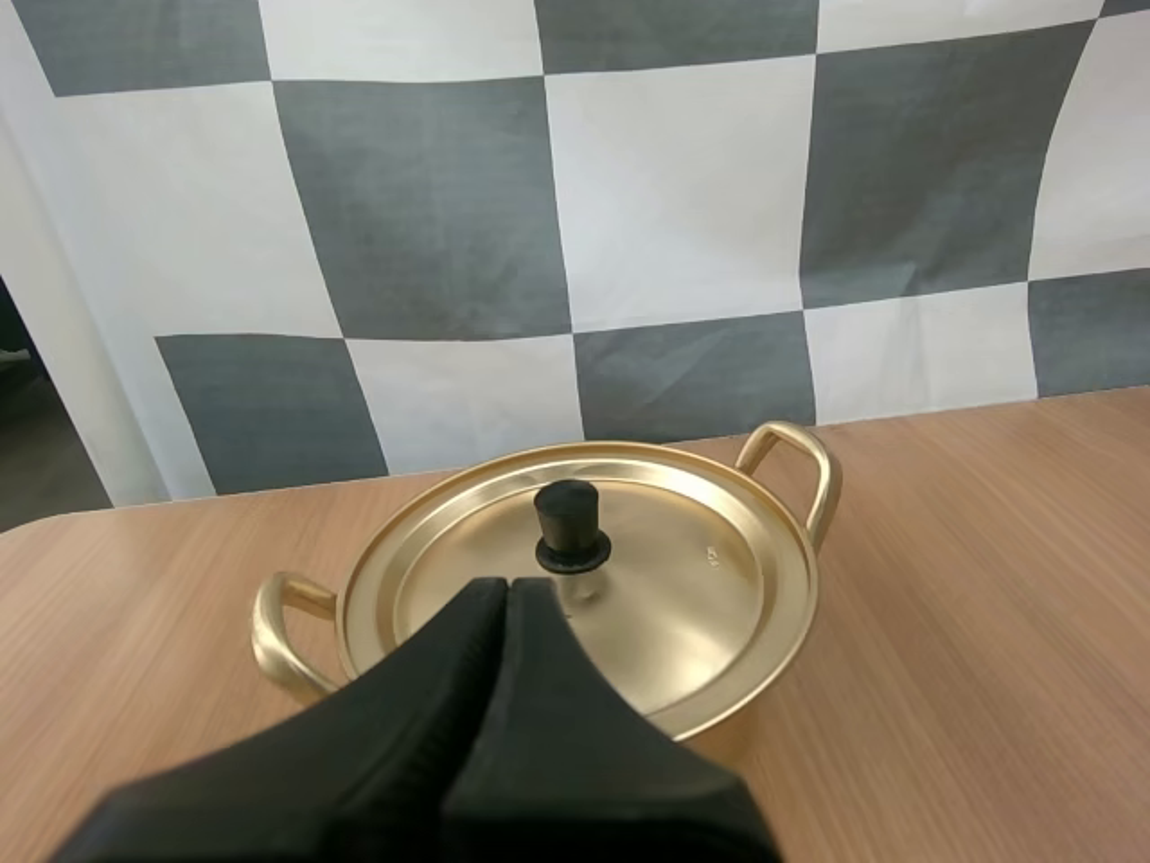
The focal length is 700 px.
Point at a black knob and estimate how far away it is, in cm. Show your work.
Location: (572, 547)
Edge pixels: (570, 480), (574, 572)
Size in the image = sqrt((574 - 570)^2 + (572 - 480)^2) = 92 px
Physical size ≈ 3.2 cm
Distance = focal length * physical size / size in the image = 700 * 3.2 / 92 = 24.3 cm
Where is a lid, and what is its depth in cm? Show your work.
Location: (689, 592)
Edge pixels: (378, 535), (810, 620)
Size in the image = sqrt((810 - 378)^2 + (620 - 535)^2) = 440 px
Physical size ≈ 16.6 cm
Distance = focal length * physical size / size in the image = 700 * 16.6 / 440 = 26.4 cm
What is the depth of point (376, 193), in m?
0.421
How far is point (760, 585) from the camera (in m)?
0.243
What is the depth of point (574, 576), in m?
0.244
